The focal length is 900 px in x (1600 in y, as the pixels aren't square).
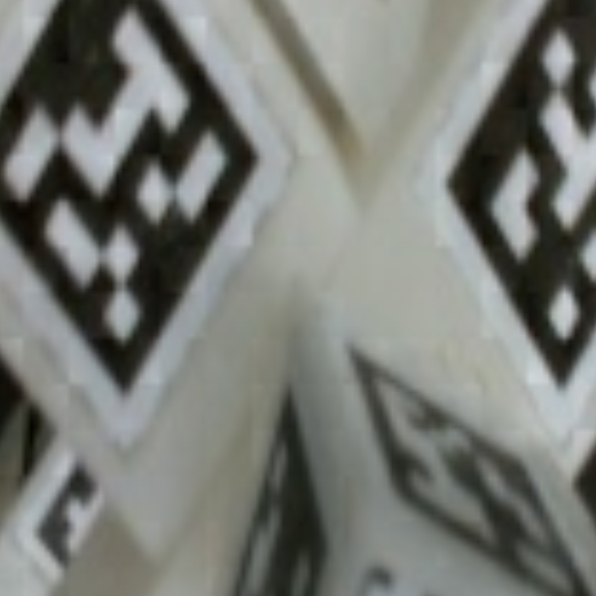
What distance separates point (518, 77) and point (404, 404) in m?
0.03

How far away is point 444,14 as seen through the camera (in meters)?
0.10

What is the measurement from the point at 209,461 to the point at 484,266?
3.3cm

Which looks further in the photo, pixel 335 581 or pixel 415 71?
pixel 415 71

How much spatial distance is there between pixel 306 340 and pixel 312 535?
1.8cm

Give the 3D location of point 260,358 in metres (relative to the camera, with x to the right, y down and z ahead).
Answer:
(-0.004, 0.004, 0.101)

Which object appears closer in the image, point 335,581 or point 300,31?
point 335,581

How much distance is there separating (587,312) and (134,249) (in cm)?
5.2

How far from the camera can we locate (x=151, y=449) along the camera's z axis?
0.333 ft

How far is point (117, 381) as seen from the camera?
100 mm

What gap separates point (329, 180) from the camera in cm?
9.9

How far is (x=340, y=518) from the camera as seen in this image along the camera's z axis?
0.226ft

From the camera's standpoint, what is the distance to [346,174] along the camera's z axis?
0.10 m

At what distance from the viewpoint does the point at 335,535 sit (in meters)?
0.07

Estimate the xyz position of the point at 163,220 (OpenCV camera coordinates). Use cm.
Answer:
(-1.4, -0.5, 9.7)

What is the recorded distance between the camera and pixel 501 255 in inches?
4.01

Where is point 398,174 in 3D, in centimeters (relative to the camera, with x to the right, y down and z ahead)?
(1.1, -0.8, 9.9)

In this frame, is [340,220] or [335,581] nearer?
[335,581]

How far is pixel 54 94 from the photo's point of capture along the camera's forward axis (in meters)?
0.09
